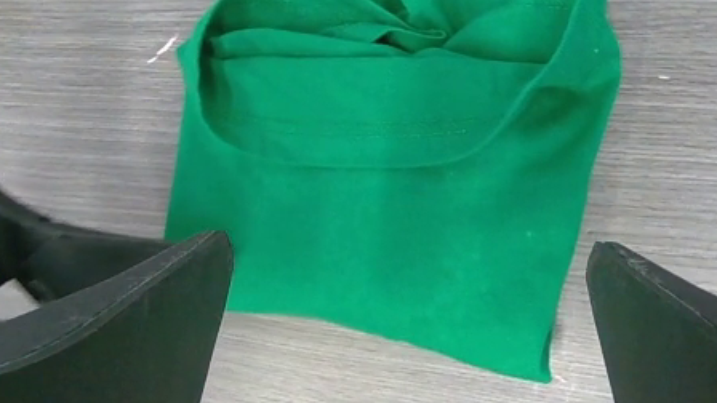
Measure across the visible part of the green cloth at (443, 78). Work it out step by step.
Actual size ≈ 20.0 cm
Opposite edges: (180, 61), (615, 90)
Apparent size = √((615 - 180)² + (90 - 61)²) = 436 px
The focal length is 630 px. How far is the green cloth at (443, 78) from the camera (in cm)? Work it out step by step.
Depth = focal length × actual size / apparent size = 630 × 20.0 / 436 = 28.9 cm
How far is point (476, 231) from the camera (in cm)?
26.3
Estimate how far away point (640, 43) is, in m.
0.265
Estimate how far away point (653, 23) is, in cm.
26.3
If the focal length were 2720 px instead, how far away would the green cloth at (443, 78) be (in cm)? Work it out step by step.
Depth = focal length × actual size / apparent size = 2720 × 20.0 / 436 = 124.8 cm
